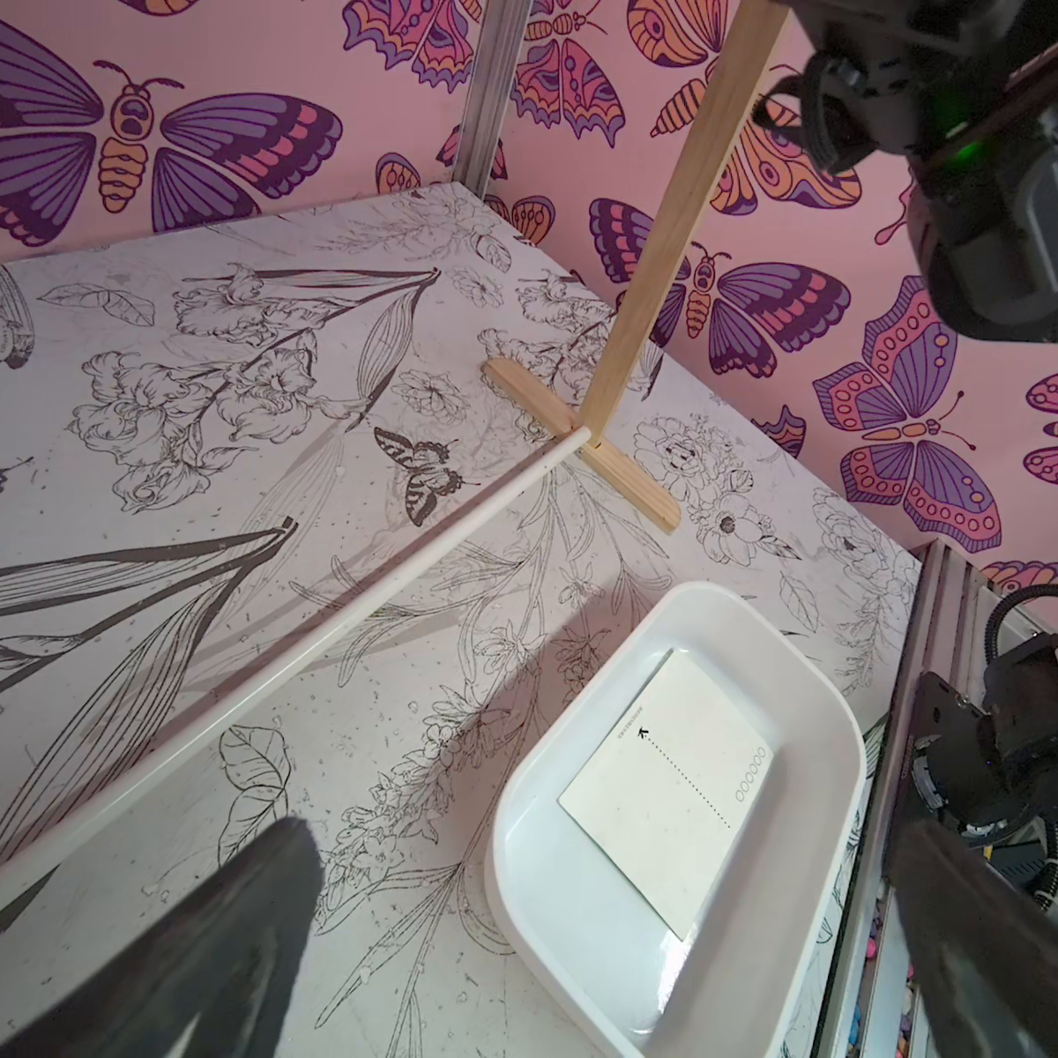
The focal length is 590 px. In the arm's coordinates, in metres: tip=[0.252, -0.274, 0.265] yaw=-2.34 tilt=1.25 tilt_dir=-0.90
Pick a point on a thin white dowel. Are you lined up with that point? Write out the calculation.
Thin white dowel: pixel (24, 868)
Going straight down, the gripper lands at: (398, 1022)
Error right in the image ~ -0.163 m
Error up in the image ~ 0.040 m
Image right, in the arm's axes = (cos(yaw), sin(yaw)) = (cos(-2.34), sin(-2.34)) = (-0.696, -0.718)
Image up, in the arm's axes = (-sin(yaw), cos(yaw)) = (0.718, -0.696)
Move = error right * image right + error up * image up = -0.163 * (-0.696, -0.718) + 0.040 * (0.718, -0.696) = (0.142, 0.089) m
Target = tip + move = (0.252, -0.274) + (0.142, 0.089) = (0.394, -0.185) m
Length of the move = sqrt(0.142**2 + 0.089**2) = 0.168 m
Lined up (within 0.02 m)? 0.168 >= 0.02, so no
